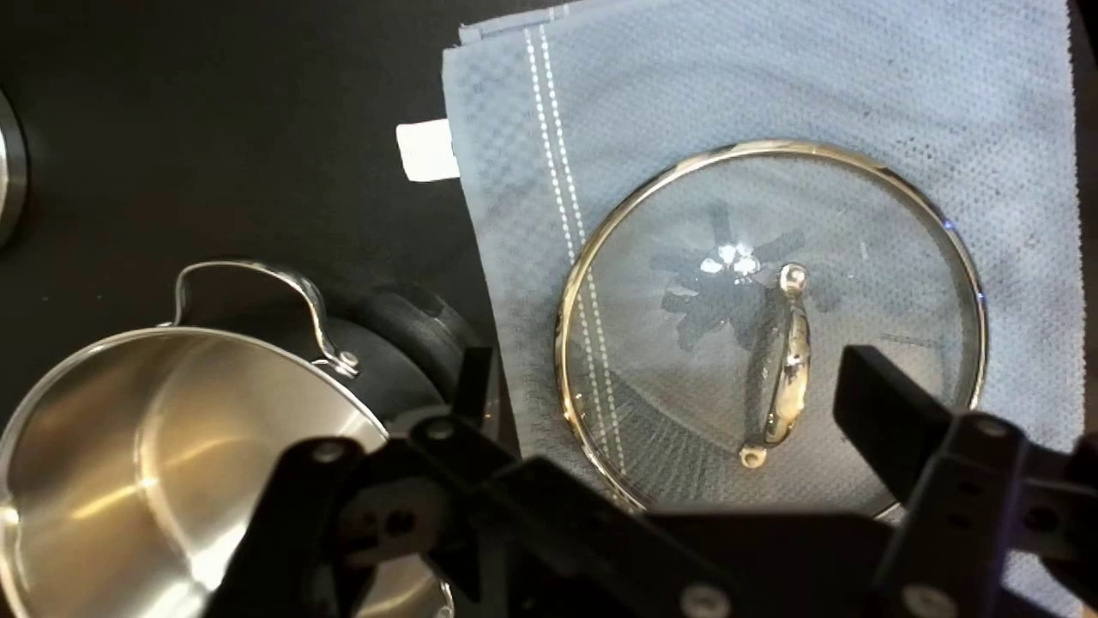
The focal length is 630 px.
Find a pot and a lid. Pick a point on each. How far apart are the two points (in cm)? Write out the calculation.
Pot: at (150, 432), depth ≈ 42.7 cm
Lid: at (775, 256), depth ≈ 37.1 cm
Gap in the image plane ≈ 42.0 cm
Depth gap = 42.7 − 37.1 = 5.6 cm
Straight-line distance = √(gap in the image plane² + depth gap²) = √(42.0² + 5.6²) = 42.4 cm
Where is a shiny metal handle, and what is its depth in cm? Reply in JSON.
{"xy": [787, 404], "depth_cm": 31.4}
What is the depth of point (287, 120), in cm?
39.3
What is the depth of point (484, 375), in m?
0.14
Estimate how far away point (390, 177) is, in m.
0.39
